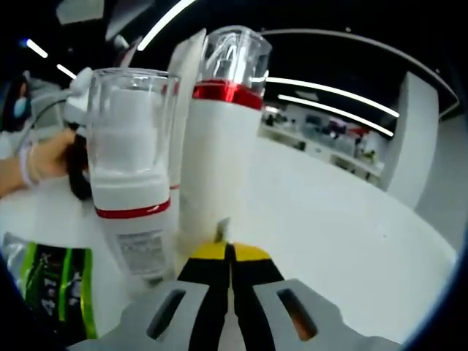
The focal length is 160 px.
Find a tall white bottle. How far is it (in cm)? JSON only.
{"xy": [224, 115], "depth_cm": 8.0}
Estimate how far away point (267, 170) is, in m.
0.376
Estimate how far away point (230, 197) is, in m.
0.097
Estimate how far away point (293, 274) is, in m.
0.113
